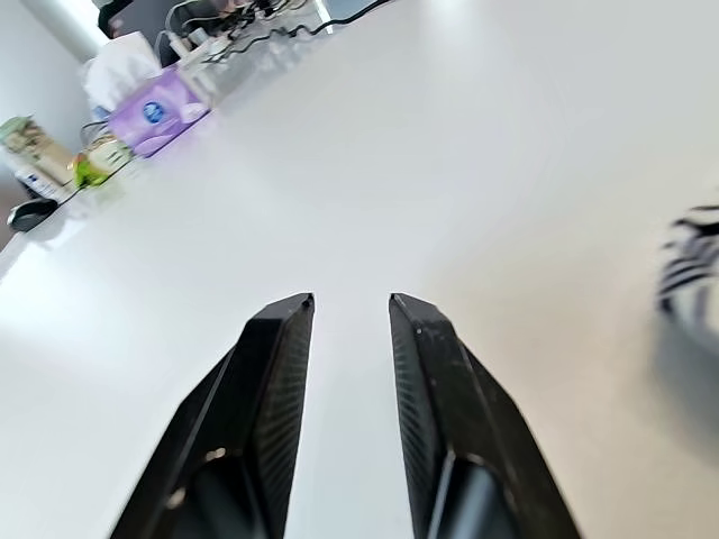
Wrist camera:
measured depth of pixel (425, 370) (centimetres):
6
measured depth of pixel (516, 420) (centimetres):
6
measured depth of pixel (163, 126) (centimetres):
54
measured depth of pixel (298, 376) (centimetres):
7
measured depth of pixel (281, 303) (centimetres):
8
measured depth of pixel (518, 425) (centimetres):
6
